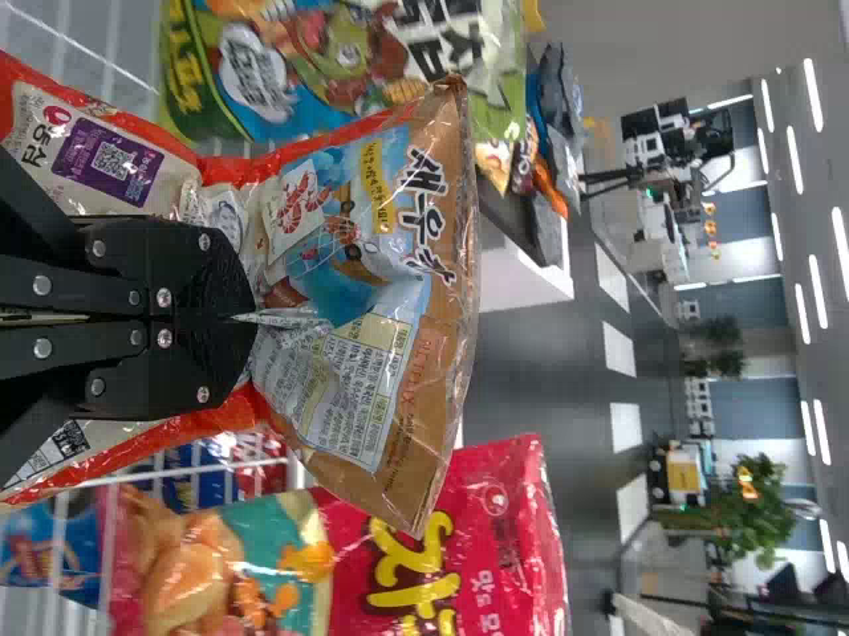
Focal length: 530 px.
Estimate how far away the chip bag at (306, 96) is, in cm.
31.1
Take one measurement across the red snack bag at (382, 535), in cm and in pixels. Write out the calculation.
Actual size ≈ 23.5 cm
Edge pixels: (116, 535), (559, 535)
Size in the image = 559 - 116 = 443 px
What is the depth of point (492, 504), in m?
0.28
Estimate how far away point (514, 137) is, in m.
0.32
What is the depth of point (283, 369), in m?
0.17
